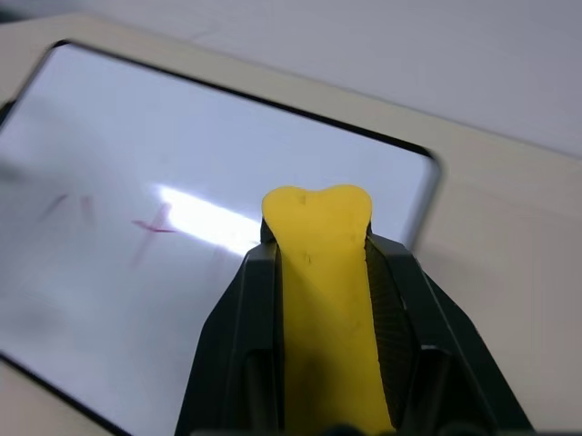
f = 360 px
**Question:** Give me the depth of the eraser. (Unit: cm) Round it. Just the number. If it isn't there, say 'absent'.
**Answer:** 9

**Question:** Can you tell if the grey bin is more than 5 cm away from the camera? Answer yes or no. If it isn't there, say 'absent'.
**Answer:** absent

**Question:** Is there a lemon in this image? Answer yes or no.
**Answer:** No.

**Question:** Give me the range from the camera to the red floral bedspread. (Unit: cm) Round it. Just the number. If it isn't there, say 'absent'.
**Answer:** absent

